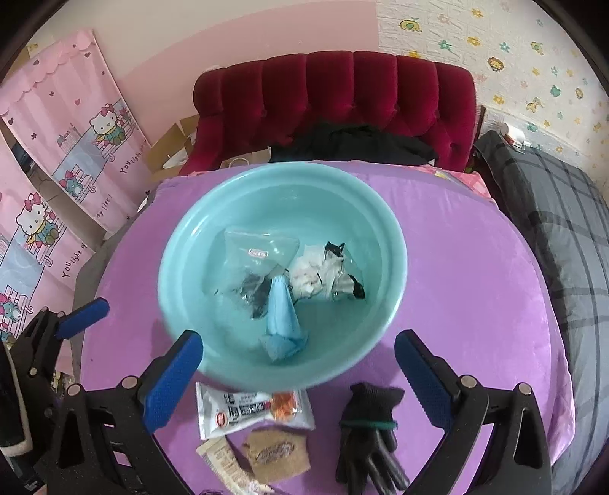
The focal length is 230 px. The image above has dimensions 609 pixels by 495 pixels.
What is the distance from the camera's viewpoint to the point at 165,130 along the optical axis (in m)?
1.096

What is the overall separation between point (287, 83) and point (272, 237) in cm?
79.6

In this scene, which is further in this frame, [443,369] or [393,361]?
[393,361]

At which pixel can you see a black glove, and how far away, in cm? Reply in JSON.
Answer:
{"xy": [367, 430], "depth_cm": 17.9}

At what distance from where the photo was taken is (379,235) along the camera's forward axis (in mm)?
238

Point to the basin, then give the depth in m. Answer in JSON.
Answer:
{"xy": [183, 236], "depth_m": 0.268}

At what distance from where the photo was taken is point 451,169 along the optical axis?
2.683ft

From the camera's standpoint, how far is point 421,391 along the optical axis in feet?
0.255

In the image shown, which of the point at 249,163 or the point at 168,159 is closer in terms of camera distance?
the point at 249,163

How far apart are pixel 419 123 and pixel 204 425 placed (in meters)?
1.074

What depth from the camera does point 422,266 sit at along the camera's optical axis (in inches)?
11.33

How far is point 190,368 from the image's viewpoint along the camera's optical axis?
0.093 m

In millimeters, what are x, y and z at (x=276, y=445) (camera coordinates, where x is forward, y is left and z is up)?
(189, 25, -189)

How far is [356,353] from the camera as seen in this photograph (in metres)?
0.170

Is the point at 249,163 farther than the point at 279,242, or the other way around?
the point at 249,163

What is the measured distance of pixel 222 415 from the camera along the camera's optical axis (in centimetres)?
21.9

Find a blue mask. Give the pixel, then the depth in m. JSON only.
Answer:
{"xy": [281, 316], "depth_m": 0.260}

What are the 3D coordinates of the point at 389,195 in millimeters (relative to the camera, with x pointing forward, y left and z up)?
(357, -149, 115)

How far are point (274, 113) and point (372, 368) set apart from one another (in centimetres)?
96.2

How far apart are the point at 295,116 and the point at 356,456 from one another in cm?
102.8
